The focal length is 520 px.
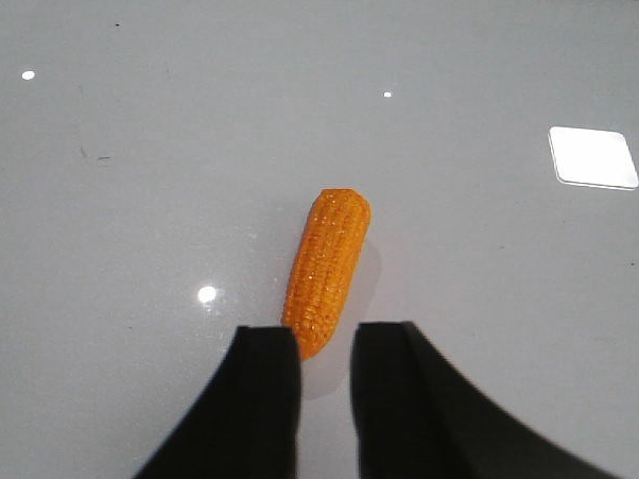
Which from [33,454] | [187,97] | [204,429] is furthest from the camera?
[187,97]

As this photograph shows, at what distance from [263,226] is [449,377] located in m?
0.336

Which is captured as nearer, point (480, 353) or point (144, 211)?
point (480, 353)

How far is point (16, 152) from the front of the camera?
0.465m

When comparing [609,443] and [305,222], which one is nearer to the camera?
[609,443]

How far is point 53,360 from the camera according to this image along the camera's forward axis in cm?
34.9

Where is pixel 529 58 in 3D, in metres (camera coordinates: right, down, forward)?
(0.232, -0.200, 0.579)

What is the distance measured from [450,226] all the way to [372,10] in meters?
0.340

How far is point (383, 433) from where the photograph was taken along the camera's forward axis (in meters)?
0.088

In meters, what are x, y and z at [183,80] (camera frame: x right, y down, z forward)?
(-0.141, -0.165, 0.536)

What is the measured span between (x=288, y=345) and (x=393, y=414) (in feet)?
0.082

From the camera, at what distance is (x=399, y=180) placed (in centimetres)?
46.1

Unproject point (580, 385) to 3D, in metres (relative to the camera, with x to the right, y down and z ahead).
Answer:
(0.171, 0.095, 0.352)

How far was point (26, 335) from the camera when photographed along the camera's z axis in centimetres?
35.9

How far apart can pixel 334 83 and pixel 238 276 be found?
254 millimetres

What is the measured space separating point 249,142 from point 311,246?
162 mm

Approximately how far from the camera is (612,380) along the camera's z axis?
354mm

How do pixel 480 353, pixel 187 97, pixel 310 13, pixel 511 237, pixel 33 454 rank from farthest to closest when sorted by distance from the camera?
pixel 310 13, pixel 187 97, pixel 511 237, pixel 480 353, pixel 33 454

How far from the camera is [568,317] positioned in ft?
1.254

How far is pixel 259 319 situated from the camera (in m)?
0.373

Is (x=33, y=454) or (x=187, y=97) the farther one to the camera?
(x=187, y=97)

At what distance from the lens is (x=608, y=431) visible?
1.096ft

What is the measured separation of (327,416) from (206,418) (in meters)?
0.262
